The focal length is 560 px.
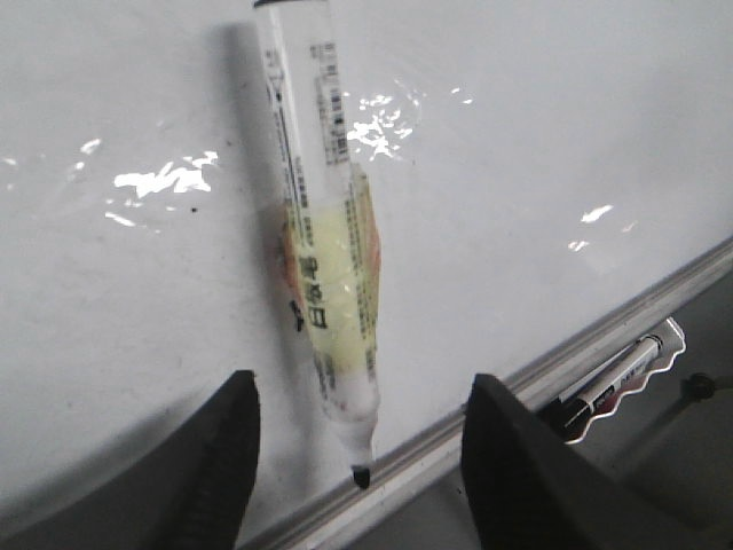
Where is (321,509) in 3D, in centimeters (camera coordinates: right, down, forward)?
(-1.5, 8.1, 18.0)

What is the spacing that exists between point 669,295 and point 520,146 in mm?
145

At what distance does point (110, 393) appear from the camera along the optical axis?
5.33 inches

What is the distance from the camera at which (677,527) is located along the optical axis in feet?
0.22

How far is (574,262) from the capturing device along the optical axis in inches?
9.59

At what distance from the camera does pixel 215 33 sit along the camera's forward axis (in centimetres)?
13.5

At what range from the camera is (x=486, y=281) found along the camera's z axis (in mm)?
211

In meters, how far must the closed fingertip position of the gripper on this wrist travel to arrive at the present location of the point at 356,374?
0.03

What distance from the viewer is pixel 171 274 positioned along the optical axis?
0.14m

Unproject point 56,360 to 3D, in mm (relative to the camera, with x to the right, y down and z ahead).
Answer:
(-69, 24, 127)

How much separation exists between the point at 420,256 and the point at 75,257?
10.4cm

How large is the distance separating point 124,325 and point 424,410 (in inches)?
4.35

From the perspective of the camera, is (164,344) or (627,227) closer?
(164,344)

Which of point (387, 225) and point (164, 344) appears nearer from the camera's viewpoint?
point (164, 344)

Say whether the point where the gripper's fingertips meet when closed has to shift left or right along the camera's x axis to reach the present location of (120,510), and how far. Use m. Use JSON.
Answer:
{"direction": "left", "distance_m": 0.028}

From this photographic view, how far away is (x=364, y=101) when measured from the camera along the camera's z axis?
6.47 inches

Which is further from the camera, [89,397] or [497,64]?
[497,64]

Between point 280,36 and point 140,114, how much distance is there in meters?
0.04

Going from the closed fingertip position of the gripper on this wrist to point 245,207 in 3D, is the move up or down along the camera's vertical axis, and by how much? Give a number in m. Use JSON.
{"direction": "up", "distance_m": 0.045}

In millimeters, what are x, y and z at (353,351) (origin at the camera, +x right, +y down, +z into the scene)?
(-4, 25, 144)

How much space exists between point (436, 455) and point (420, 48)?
0.14m

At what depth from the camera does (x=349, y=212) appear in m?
0.13

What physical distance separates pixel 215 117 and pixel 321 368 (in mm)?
68

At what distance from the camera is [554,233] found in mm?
231

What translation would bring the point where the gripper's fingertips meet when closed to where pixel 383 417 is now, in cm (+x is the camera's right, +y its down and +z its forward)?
(0.6, 2.3, 7.5)

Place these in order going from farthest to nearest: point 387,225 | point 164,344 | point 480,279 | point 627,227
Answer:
point 627,227 > point 480,279 > point 387,225 > point 164,344

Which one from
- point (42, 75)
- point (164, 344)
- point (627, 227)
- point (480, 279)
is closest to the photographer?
point (42, 75)
